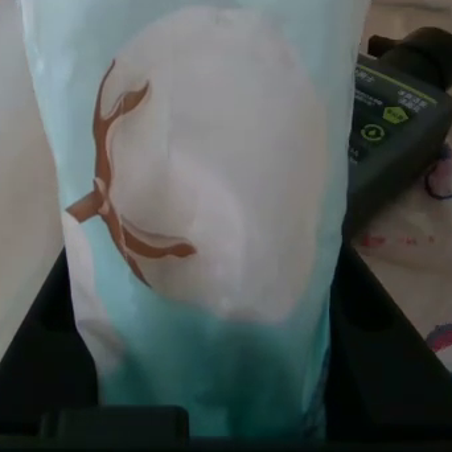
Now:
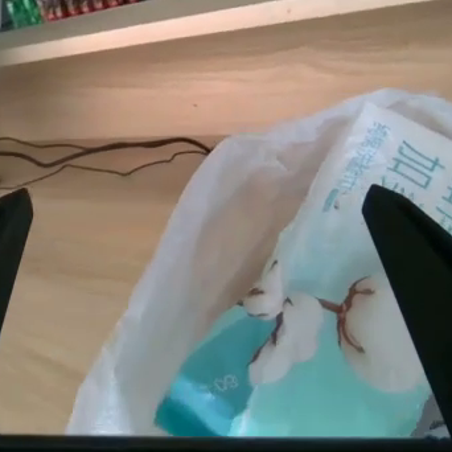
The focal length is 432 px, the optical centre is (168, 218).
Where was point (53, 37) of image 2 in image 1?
out of view
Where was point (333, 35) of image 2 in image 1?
out of view
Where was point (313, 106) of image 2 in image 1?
out of view
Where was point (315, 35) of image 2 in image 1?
out of view
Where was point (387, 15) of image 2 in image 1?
out of view
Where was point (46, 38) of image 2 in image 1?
out of view
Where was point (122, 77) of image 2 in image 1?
out of view
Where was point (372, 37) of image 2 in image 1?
out of view
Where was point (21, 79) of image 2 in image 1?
out of view
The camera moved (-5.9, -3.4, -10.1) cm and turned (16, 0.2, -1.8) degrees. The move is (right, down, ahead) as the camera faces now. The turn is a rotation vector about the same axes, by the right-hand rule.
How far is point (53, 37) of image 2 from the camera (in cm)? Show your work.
In image 1: out of view, so can't triangulate
Estimated depth ≈ 46.4 cm
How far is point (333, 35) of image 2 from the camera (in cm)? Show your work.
In image 1: out of view, so can't triangulate
Estimated depth ≈ 44.5 cm
